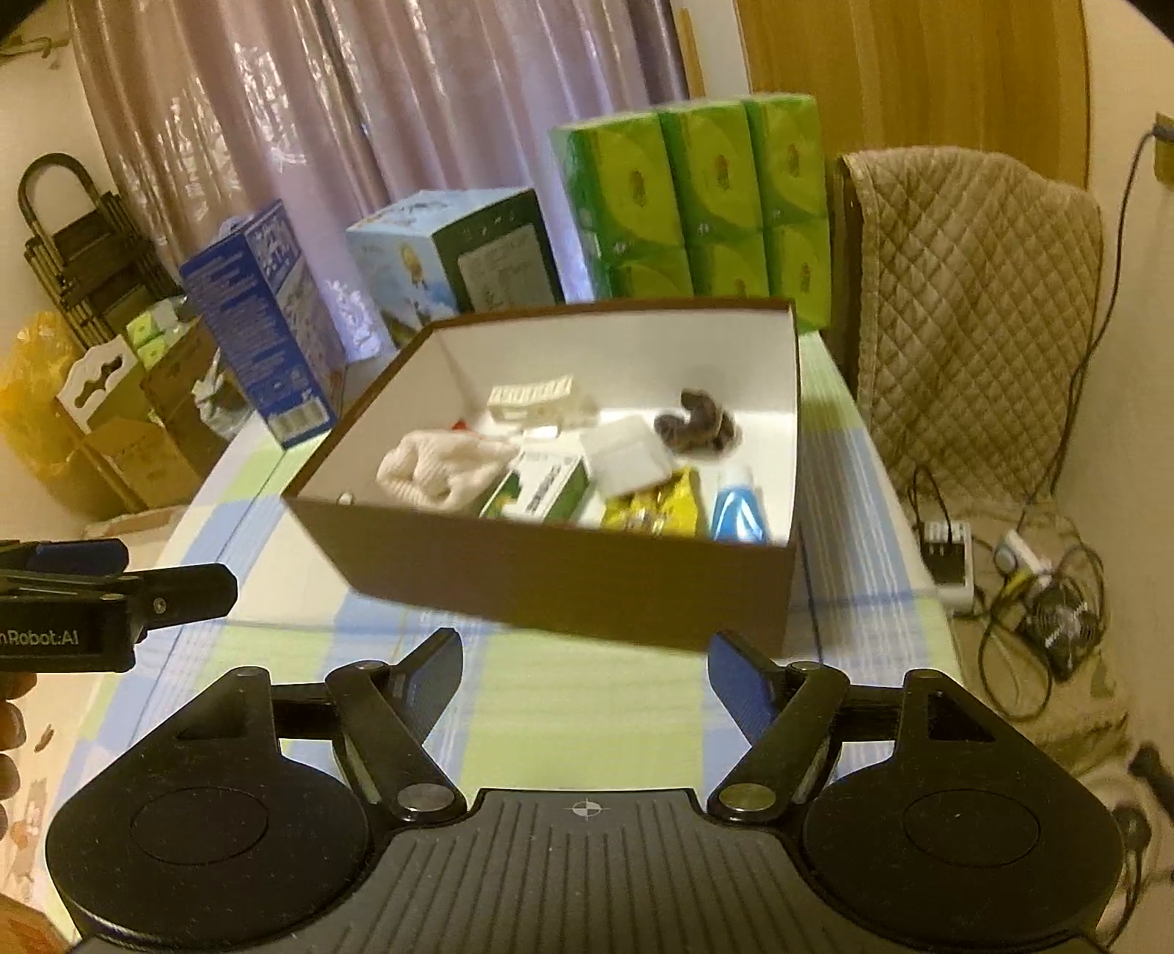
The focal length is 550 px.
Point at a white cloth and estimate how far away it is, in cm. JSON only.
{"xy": [434, 468], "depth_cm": 40.2}
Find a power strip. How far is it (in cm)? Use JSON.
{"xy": [947, 561], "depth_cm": 59.0}
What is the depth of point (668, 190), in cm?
42.1
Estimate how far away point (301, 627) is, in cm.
42.0
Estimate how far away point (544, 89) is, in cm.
108.4
